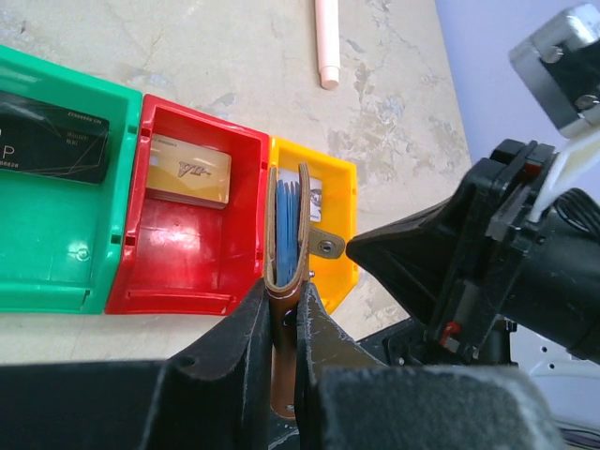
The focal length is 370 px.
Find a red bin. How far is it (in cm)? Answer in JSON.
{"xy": [190, 258], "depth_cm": 37.5}
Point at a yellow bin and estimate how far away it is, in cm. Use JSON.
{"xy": [336, 276], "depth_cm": 41.9}
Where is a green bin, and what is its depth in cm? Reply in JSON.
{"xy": [61, 225], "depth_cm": 30.9}
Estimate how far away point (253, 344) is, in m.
0.09
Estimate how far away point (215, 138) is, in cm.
35.2
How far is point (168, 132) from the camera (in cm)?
34.1
